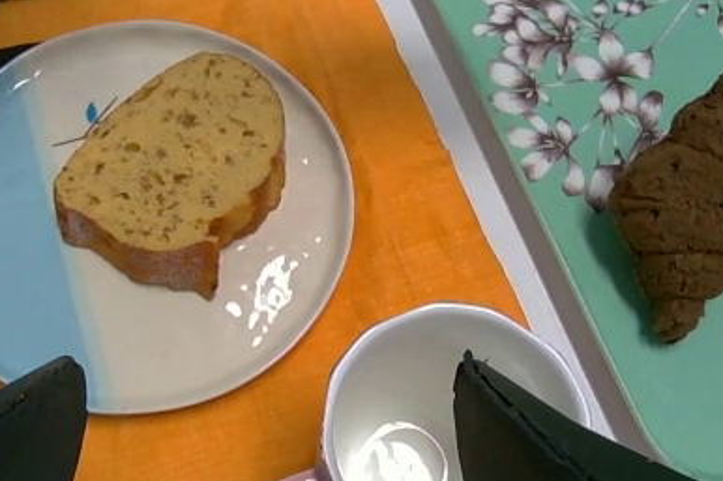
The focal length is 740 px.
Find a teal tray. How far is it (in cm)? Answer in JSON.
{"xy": [626, 23], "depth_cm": 41.7}
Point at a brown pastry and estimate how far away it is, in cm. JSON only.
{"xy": [693, 204], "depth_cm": 32.4}
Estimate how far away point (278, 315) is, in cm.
33.9
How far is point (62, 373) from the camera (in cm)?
13.4
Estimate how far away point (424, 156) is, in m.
0.37
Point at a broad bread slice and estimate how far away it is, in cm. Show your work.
Position in the image: (177, 173)
Opposite edges: (113, 265), (254, 69)
Apparent size = √((254 - 113)² + (265 - 69)²) = 241 px
Actual size ≈ 11.8 cm
Distance = focal length × actual size / apparent size = 740 × 11.8 / 241 = 36.2 cm
